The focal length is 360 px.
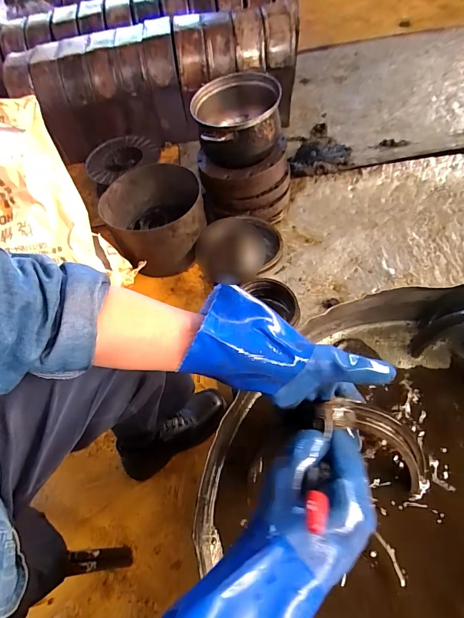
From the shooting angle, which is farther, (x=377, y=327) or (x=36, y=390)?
(x=377, y=327)

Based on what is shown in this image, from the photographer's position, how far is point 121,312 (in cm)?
34.2

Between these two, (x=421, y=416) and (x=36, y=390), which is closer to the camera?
(x=36, y=390)

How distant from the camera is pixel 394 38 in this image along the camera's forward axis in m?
1.765

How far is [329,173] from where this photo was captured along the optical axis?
3.760 ft

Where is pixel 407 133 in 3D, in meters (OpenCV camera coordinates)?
(0.589, -0.572, 1.319)

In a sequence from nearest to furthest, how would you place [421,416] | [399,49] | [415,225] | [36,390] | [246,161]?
[36,390], [421,416], [246,161], [415,225], [399,49]

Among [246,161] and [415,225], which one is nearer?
[246,161]

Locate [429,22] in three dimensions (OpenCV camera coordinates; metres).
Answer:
(0.899, -1.279, 1.861)

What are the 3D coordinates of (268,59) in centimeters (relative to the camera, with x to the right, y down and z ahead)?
(10.9, -75.2, 122.9)

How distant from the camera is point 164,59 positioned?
122.7cm

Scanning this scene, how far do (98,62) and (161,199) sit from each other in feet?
1.581

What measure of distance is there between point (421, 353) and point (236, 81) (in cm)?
83.5

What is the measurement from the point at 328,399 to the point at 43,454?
337 mm

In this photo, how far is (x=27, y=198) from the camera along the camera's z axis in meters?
0.775

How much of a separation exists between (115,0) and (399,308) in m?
1.632

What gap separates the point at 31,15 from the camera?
1.444 meters

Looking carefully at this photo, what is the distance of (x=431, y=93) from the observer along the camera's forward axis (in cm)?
148.8

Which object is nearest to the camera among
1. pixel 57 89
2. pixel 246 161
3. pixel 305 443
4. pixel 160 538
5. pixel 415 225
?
pixel 305 443

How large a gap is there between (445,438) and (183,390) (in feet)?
1.378

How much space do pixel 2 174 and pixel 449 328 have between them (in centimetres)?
86.3

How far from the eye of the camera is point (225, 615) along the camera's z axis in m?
0.215

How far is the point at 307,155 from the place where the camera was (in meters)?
1.169
